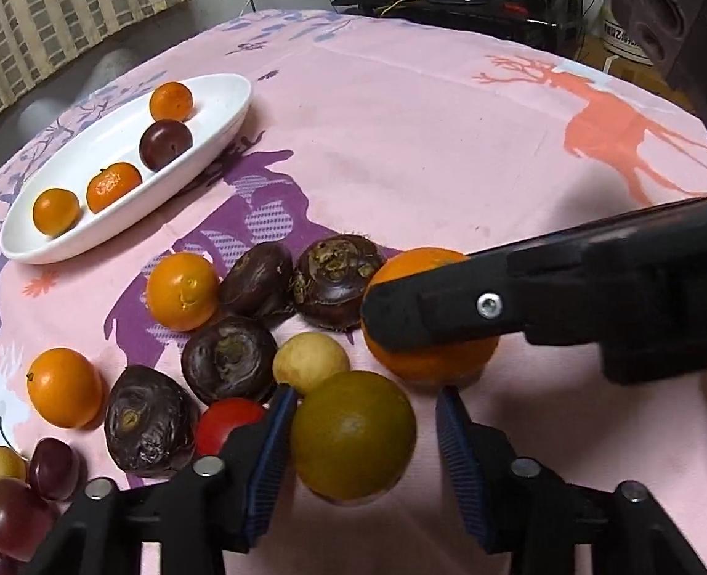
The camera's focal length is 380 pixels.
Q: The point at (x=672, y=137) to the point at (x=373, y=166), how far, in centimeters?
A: 25.1 centimeters.
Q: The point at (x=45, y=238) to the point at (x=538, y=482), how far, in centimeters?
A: 34.1 centimeters.
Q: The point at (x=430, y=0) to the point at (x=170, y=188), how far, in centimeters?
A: 103.6 centimeters.
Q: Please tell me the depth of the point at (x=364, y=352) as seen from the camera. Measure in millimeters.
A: 145 millimeters.
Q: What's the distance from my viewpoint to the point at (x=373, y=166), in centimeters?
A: 21.9 centimeters.
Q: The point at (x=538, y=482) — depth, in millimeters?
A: 64 millimeters.
